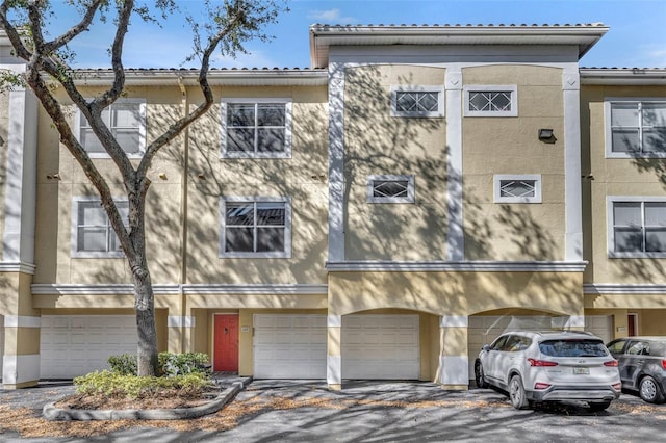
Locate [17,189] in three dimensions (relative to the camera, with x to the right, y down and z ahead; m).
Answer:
(-8.44, -0.85, 17.47)

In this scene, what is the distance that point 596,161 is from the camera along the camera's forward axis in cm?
1791

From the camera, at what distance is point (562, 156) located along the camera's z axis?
17406 mm

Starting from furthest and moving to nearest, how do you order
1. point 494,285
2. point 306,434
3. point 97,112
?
point 494,285
point 97,112
point 306,434

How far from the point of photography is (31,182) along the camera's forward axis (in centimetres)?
1797

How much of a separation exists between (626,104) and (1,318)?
19.2m

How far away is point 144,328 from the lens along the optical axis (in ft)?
47.4

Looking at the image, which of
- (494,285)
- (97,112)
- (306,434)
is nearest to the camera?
(306,434)

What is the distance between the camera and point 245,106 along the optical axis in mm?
18578

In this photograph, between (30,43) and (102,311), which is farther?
(102,311)

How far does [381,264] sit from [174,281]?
18.9ft

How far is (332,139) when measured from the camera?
57.3 ft

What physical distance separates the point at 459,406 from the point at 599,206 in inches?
286

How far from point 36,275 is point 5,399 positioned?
3859 millimetres

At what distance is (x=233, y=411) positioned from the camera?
13.4 m

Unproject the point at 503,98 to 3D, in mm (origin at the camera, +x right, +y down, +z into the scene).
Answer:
(4584, -3322, 17609)

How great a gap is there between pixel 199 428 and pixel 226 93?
396 inches

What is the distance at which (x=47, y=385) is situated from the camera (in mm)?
18094

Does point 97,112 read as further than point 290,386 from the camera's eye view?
No

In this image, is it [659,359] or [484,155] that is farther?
[484,155]

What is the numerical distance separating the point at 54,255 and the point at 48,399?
14.3 feet

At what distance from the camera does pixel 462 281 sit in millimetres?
16906

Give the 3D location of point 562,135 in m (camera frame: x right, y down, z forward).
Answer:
(6.12, -2.29, 17.44)
